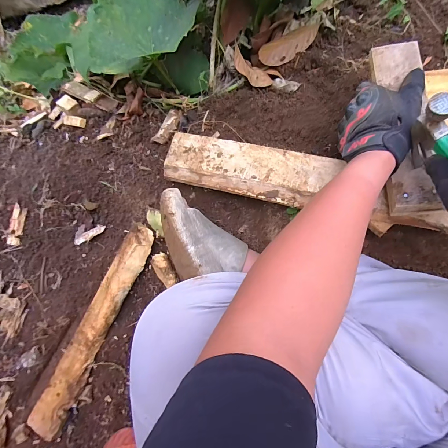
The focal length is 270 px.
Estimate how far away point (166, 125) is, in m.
0.554
